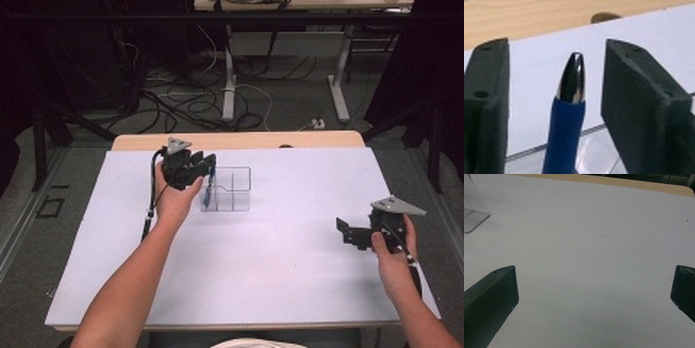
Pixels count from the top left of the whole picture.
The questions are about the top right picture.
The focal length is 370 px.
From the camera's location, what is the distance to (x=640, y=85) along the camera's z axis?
9.2 cm

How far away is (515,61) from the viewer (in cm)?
30.7

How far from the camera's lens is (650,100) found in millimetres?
86

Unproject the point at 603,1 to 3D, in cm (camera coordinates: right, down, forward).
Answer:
(2.7, -10.4, 44.4)

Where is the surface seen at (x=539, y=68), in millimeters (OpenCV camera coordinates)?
(-35, -16, 307)

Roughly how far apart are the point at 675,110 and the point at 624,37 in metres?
0.285

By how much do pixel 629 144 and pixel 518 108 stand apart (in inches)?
7.19

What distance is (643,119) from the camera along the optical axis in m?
0.089

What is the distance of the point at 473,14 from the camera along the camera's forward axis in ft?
1.204

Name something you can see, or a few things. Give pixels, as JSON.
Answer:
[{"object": "blue pen", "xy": [560, 152]}]

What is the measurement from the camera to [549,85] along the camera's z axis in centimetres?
29.5

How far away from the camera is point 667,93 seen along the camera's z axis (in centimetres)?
8.4

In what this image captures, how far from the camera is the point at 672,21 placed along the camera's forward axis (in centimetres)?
40.5

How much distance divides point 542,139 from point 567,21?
0.600ft
